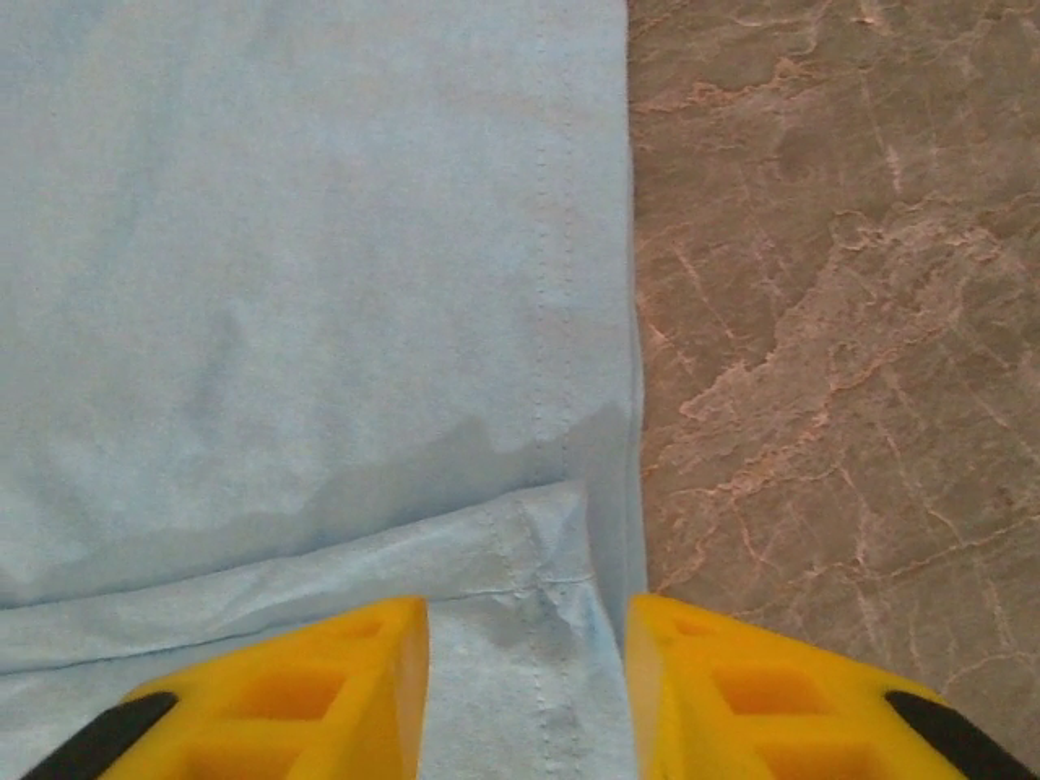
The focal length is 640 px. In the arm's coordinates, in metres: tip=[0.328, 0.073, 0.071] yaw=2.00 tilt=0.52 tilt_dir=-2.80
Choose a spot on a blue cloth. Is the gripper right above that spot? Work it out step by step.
Blue cloth: at (316, 291)
Where the gripper would land: (516, 548)
Offset right in the image ≈ -0.047 m
Offset up in the image ≈ 0.060 m
Image right, in the arm's axes = (cos(yaw), sin(yaw)) = (cos(2.00), sin(2.00)) = (-0.416, 0.909)
Image up, in the arm's axes = (-sin(yaw), cos(yaw)) = (-0.909, -0.416)
Move = offset right × image right + offset up × image up = -0.047 × (-0.416, 0.909) + 0.060 × (-0.909, -0.416) = (-0.035, -0.068) m
Goal = tip + move = (0.328, 0.073) + (-0.035, -0.068) = (0.293, 0.005) m
Length of the move = √((-0.035)² + (-0.068)²) = 0.076 m
Lined up (within 0.02 m)? 0.076 ≥ 0.02, so no
